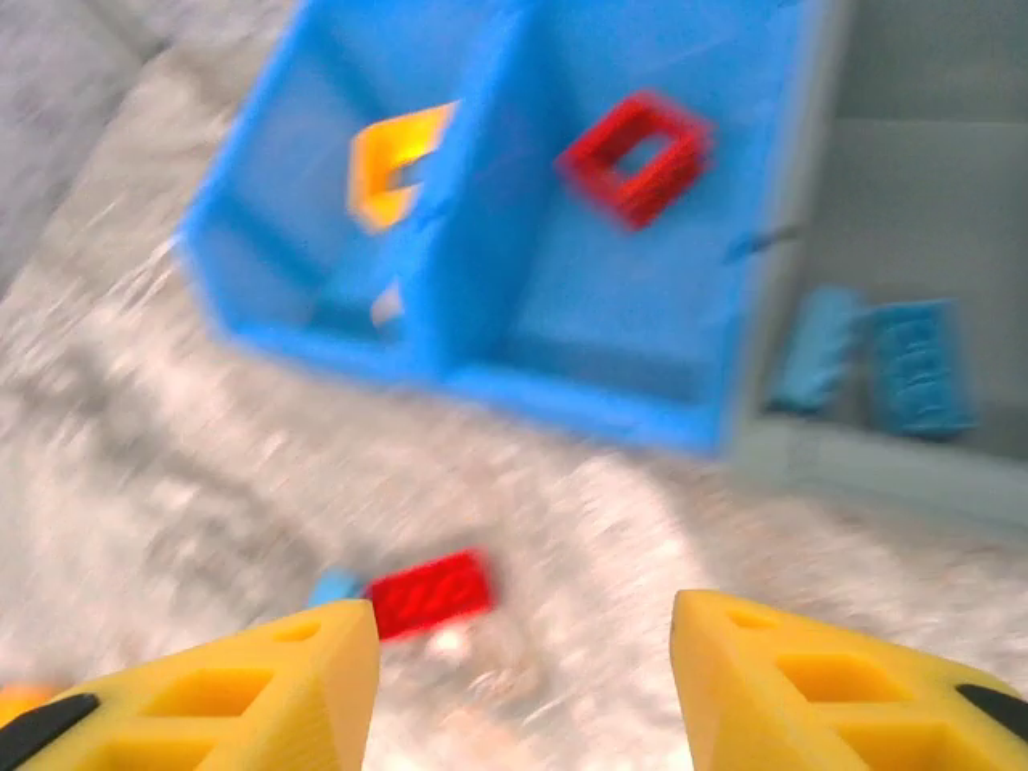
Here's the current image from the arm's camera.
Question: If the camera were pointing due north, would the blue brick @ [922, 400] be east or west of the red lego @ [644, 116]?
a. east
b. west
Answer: a

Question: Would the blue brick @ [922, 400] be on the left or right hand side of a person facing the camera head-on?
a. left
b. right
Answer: a

